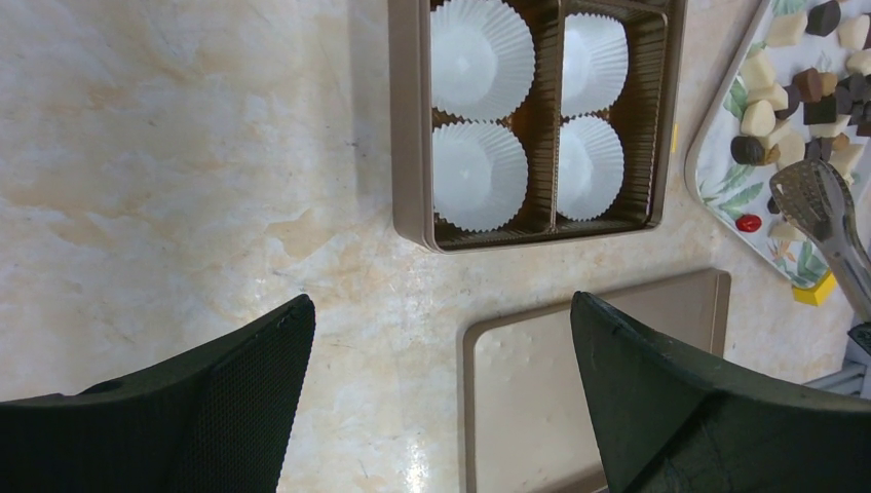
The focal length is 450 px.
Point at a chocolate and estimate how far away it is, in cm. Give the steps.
Location: (748, 149)
Edges: (731, 150), (765, 150)
Span in the image = 765 - 731 = 34 px
Actual span ≈ 3.3 cm
Depth = focal length * actual span / span in the image = 450 * 3.3 / 34 = 43.7 cm
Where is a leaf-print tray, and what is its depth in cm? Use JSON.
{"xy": [727, 185], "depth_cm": 45.5}
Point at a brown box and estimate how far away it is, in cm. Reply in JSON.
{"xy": [639, 115], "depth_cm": 34.5}
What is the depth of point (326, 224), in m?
0.291
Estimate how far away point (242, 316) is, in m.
0.279
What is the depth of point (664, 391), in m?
0.086
